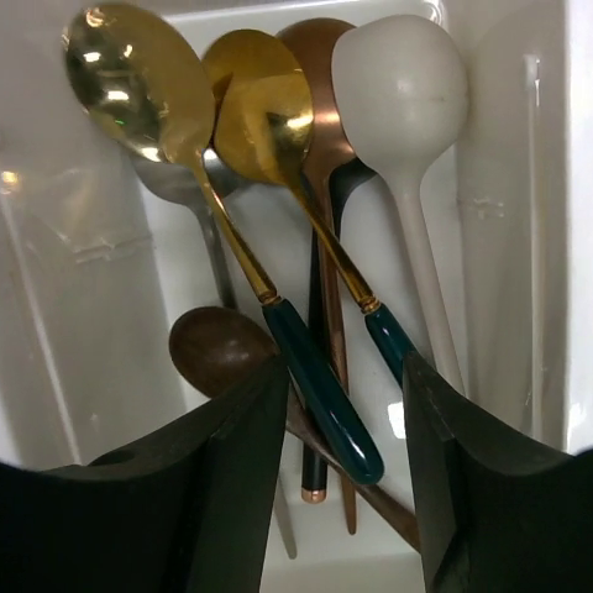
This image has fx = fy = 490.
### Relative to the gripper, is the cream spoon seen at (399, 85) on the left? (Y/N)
N

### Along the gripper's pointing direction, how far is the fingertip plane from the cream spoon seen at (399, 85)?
Still 0.060 m.

